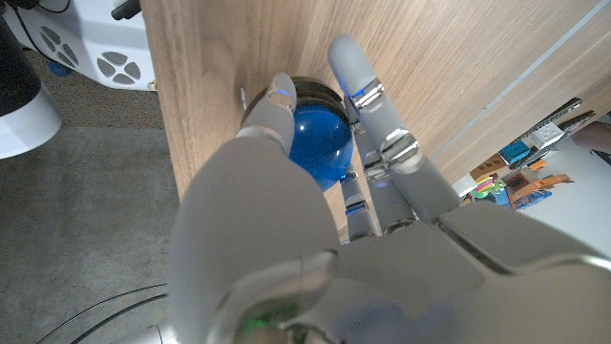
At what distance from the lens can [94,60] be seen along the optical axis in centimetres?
58.0

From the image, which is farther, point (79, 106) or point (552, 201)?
point (552, 201)

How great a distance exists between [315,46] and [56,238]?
3.766 ft

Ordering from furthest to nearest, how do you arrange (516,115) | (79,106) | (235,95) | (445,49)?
(79,106), (516,115), (445,49), (235,95)

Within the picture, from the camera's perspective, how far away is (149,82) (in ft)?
2.17

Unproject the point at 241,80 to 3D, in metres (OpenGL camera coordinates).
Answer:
(-0.056, 0.080, -0.181)

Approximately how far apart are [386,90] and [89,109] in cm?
136.6

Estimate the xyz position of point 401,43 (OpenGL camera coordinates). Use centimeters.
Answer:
(9.2, 12.4, -20.5)

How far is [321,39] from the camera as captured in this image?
0.578ft

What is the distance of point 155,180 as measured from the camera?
1029 millimetres

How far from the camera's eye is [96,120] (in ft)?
3.44

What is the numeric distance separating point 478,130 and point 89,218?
1.31 metres

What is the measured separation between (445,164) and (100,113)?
1457 mm

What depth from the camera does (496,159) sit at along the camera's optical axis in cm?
73.8

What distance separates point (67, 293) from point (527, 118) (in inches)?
55.21

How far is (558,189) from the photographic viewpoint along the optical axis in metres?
1.62

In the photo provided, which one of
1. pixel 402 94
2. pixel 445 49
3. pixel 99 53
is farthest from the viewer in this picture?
pixel 99 53

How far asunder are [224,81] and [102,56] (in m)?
0.67

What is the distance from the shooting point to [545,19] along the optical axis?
0.802 ft

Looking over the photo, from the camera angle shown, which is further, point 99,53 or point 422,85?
point 99,53

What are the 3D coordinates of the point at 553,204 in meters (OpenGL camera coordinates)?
(1.913, -0.153, -1.642)

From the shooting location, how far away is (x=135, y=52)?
586mm

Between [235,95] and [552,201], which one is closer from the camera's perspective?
[235,95]
